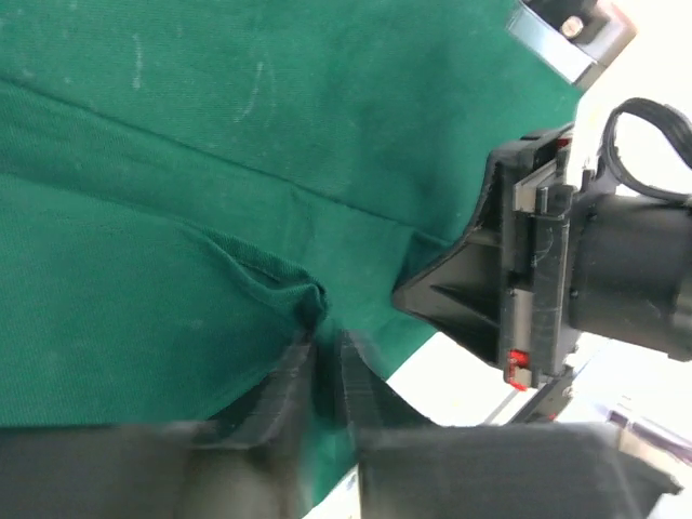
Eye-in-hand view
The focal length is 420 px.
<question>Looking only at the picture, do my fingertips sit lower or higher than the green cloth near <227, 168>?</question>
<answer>lower</answer>
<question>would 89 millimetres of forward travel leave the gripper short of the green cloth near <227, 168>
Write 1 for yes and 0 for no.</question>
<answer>0</answer>
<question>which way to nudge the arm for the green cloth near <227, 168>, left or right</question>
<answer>left</answer>
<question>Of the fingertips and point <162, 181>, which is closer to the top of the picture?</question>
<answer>point <162, 181></answer>
